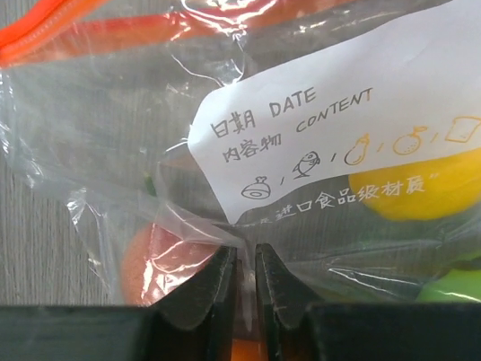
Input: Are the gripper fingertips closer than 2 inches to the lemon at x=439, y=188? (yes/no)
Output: no
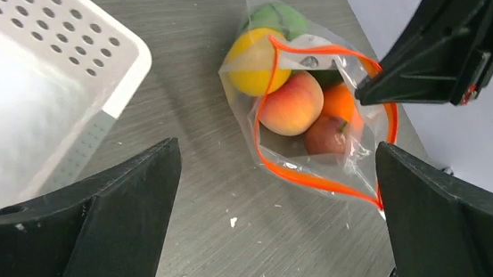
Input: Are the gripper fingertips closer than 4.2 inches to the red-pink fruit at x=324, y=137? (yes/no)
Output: no
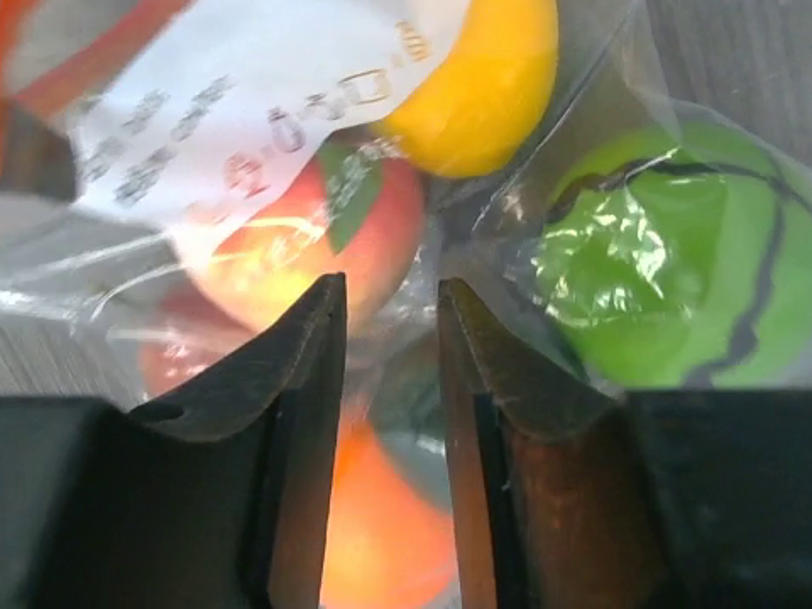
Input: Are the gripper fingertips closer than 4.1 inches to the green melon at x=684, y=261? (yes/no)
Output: yes
